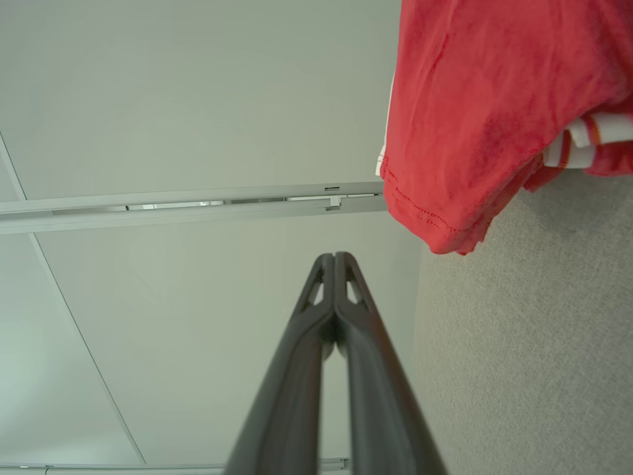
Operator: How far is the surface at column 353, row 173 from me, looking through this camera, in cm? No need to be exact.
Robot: About 44 cm.
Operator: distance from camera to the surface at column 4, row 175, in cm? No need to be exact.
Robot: About 43 cm.
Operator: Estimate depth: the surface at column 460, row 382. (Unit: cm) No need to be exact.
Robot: About 28 cm.
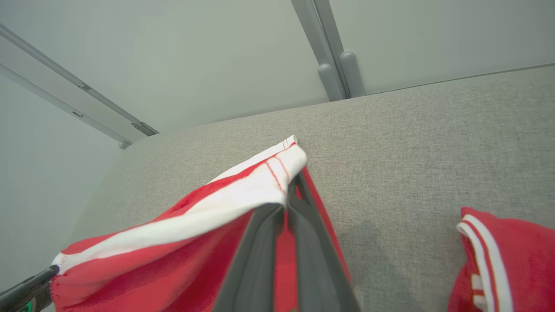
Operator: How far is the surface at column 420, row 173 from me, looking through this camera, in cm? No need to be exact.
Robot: About 18 cm.
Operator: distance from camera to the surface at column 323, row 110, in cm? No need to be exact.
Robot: About 28 cm.
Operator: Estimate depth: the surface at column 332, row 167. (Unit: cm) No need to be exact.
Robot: About 23 cm.
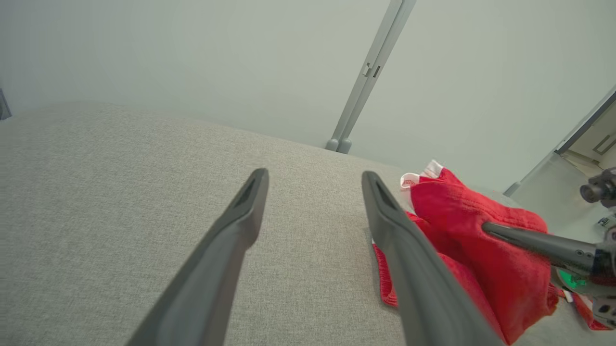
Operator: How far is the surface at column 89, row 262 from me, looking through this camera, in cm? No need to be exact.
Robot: About 18 cm.
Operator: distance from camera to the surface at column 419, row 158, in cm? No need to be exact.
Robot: About 87 cm.
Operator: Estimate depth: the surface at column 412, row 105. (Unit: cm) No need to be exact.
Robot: About 74 cm.
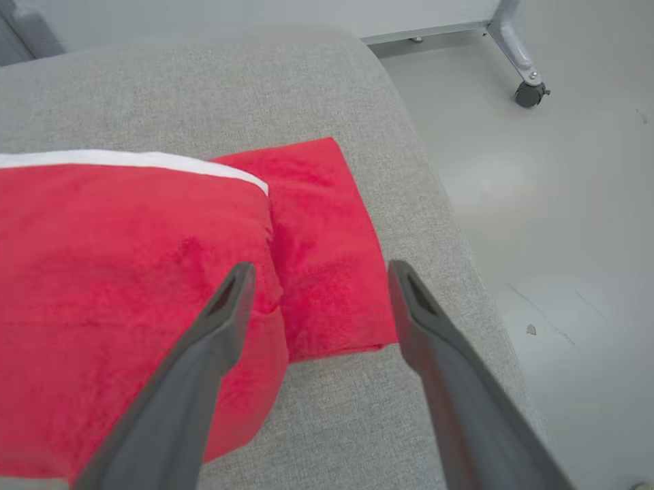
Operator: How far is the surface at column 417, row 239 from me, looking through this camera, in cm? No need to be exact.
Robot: About 22 cm.
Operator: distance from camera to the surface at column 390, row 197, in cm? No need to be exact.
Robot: About 23 cm.
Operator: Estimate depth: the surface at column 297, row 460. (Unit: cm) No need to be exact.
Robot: About 17 cm.
